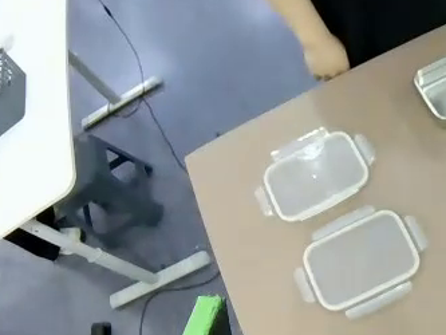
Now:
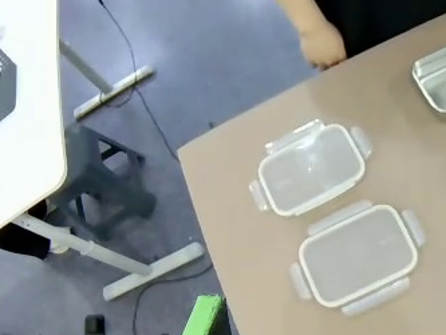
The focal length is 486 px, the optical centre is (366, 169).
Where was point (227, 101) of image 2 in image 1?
[233, 111]
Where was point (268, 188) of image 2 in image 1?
[273, 194]
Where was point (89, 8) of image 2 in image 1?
[97, 19]
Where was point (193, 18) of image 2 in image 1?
[200, 29]
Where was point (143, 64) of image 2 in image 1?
[151, 76]
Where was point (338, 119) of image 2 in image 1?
[341, 127]
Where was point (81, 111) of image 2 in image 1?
[88, 121]
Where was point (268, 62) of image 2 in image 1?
[274, 73]
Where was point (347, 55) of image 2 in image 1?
[350, 66]
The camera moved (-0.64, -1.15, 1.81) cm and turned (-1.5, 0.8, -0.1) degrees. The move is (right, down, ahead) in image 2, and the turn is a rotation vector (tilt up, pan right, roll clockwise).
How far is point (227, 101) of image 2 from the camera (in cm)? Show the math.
In image 1: (233, 111)
Lens distortion: too large to triangulate
Depth ≈ 209.7 cm
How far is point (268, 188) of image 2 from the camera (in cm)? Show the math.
In image 1: (273, 194)
Lens distortion: small
Without the rotation = (273, 194) rotated by (1.5, -0.8, 0.1) degrees = (266, 181)
Shift in y = 181 − 188 = -7 px, too small to triangulate
Depth ≈ 88.9 cm
